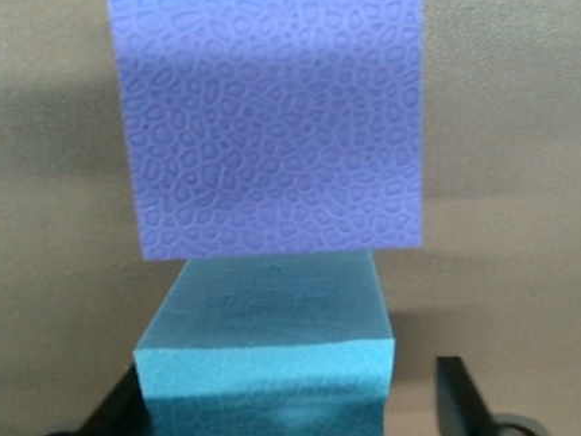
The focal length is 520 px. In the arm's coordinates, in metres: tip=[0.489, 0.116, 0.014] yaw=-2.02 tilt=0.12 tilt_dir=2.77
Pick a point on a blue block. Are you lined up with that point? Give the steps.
Blue block: at (264, 398)
Where the gripper would land: (300, 381)
Error right in the image ≈ -0.005 m
Error up in the image ≈ 0.025 m (as if seen from straight overhead; perspective puts the point's pixel below the landing spot)
Image right, in the arm's axes = (cos(yaw), sin(yaw)) = (cos(-2.02), sin(-2.02)) = (-0.434, -0.901)
Image up, in the arm's axes = (-sin(yaw), cos(yaw)) = (0.901, -0.434)
Move = error right × image right + error up × image up = -0.005 × (-0.434, -0.901) + 0.025 × (0.901, -0.434) = (0.025, -0.006) m
Goal = tip + move = (0.489, 0.116) + (0.025, -0.006) = (0.514, 0.110) m
Distance to move = √(0.025² + (-0.006)²) = 0.026 m
Lined up (within 0.02 m)? 0.026 ≥ 0.02, so no
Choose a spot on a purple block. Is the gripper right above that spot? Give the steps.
Purple block: at (267, 103)
Where the gripper would land: (300, 381)
Error right in the image ≈ -0.001 m
Error up in the image ≈ 0.089 m
Image right, in the arm's axes = (cos(yaw), sin(yaw)) = (cos(-2.02), sin(-2.02)) = (-0.434, -0.901)
Image up, in the arm's axes = (-sin(yaw), cos(yaw)) = (0.901, -0.434)
Move = error right × image right + error up × image up = -0.001 × (-0.434, -0.901) + 0.089 × (0.901, -0.434) = (0.081, -0.038) m
Goal = tip + move = (0.489, 0.116) + (0.081, -0.038) = (0.570, 0.078) m
Distance to move = √(0.081² + (-0.038)²) = 0.089 m
Lined up (within 0.02 m)? 0.089 ≥ 0.02, so no
